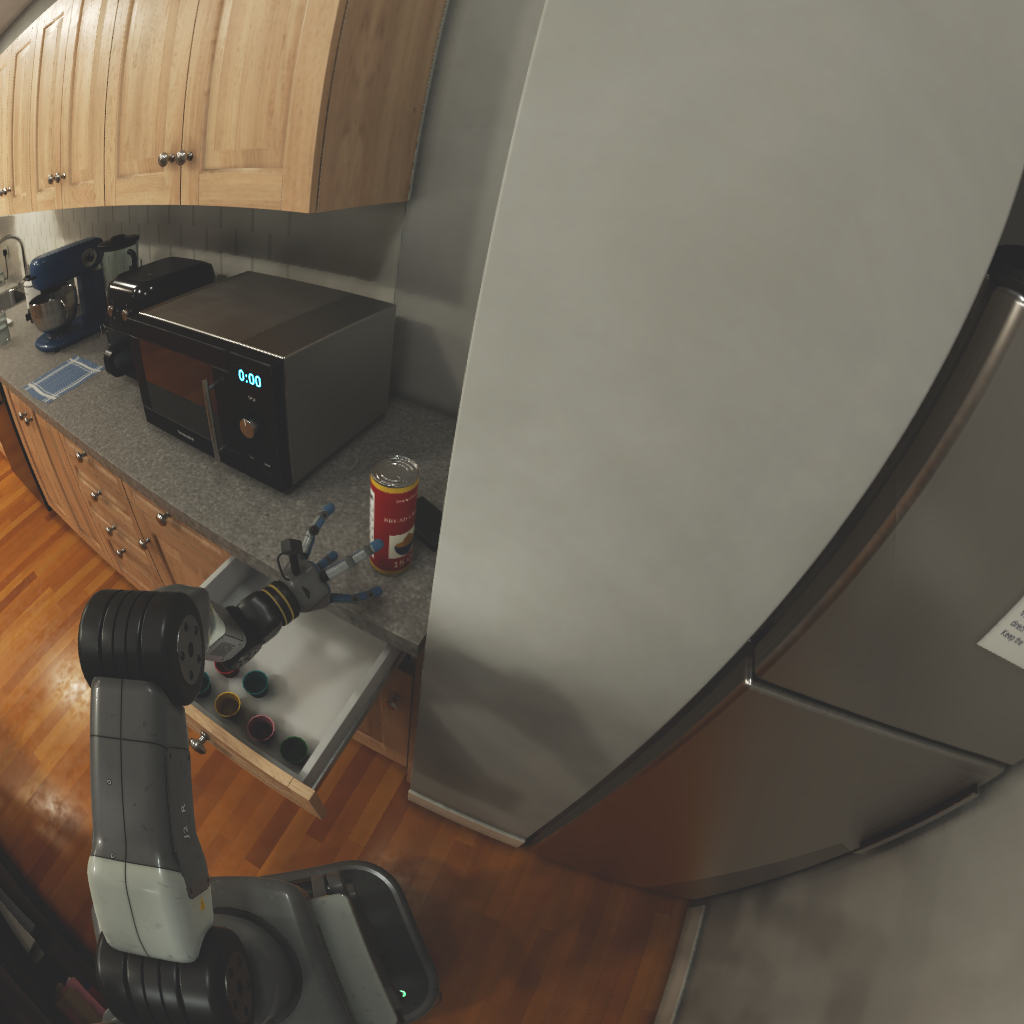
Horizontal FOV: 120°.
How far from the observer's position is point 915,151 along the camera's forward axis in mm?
184

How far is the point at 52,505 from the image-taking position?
1501mm

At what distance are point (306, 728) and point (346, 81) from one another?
3.559 ft

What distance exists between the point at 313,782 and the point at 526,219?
2.520ft

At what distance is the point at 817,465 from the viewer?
1.145 ft

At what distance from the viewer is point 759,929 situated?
788mm

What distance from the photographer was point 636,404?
38.3 cm

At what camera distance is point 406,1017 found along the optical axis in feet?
2.163

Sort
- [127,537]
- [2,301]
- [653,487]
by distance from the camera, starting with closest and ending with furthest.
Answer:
[653,487] → [127,537] → [2,301]

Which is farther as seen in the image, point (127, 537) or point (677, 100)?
point (127, 537)

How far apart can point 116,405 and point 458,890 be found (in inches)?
65.11

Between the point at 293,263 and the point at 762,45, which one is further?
the point at 293,263

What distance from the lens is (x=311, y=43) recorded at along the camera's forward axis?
474mm

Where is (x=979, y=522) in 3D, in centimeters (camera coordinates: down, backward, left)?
(0.9, -28.6, -40.5)

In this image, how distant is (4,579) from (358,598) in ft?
7.133

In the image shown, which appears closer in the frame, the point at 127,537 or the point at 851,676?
the point at 851,676

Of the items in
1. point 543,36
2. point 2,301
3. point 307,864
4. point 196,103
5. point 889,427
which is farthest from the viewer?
point 2,301

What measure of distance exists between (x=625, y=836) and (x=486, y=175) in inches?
56.41

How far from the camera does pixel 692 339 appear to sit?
1.100ft

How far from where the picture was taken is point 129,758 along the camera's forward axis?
0.231m

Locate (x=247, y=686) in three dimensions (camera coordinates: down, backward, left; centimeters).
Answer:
(30.1, -72.1, 45.6)

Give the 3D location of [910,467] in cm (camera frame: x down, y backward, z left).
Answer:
(-3.8, -31.5, -33.6)

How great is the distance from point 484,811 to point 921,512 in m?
1.223
